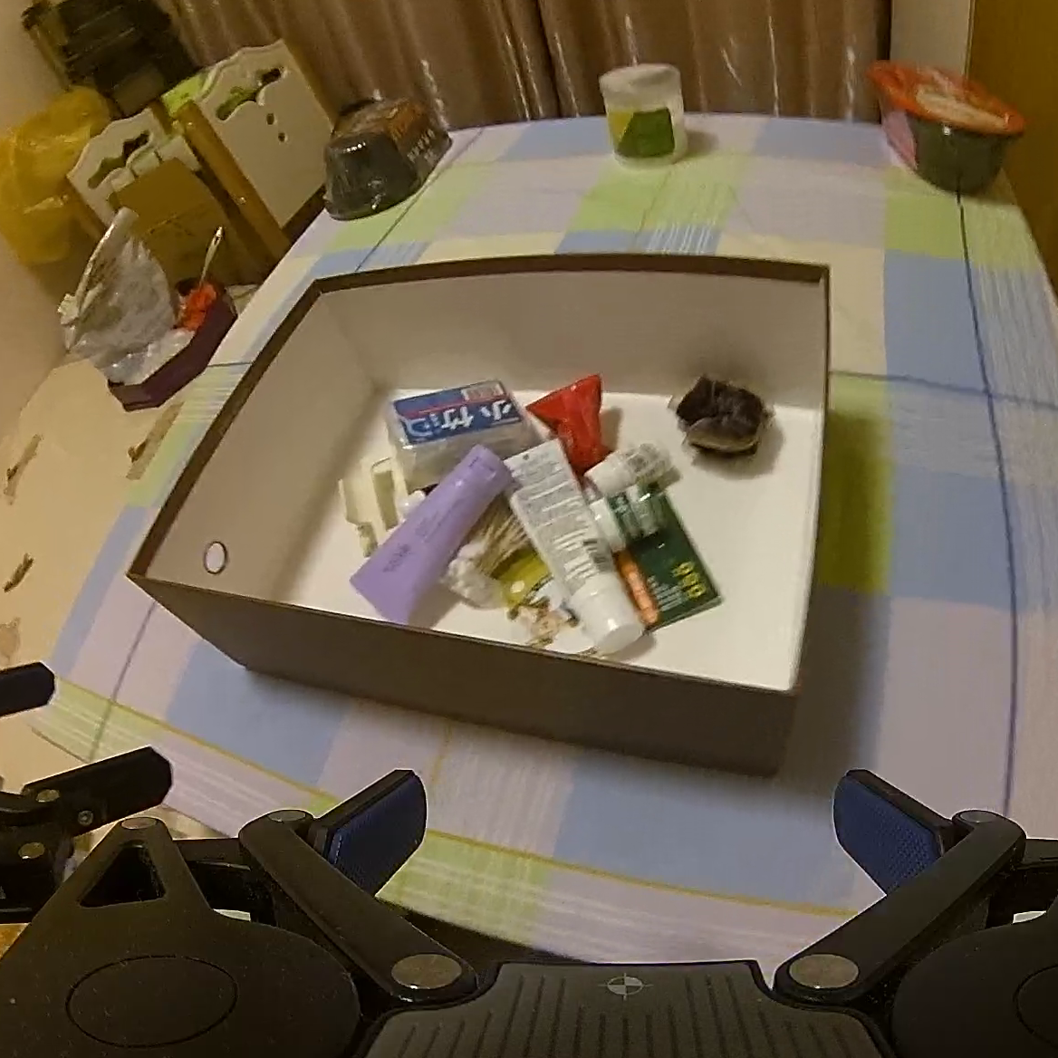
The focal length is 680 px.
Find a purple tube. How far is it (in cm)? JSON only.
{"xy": [417, 553], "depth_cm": 35.8}
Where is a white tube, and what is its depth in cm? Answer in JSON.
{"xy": [547, 504], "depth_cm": 36.7}
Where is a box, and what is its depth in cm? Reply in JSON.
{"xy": [251, 549], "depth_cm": 37.3}
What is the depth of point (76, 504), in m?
0.924
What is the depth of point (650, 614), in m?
0.356
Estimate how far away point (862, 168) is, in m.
0.541
